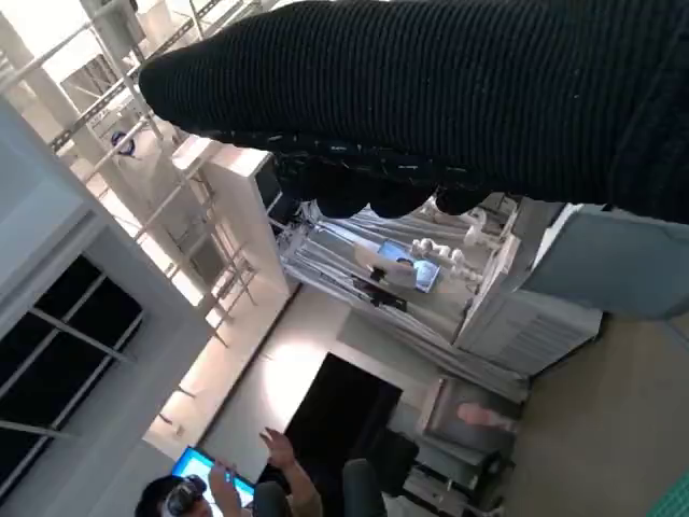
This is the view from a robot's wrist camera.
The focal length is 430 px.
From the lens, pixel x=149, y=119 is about 270 centimeters away.
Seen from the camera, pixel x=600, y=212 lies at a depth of 98 centimeters.
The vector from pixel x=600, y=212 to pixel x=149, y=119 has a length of 261 centimeters.
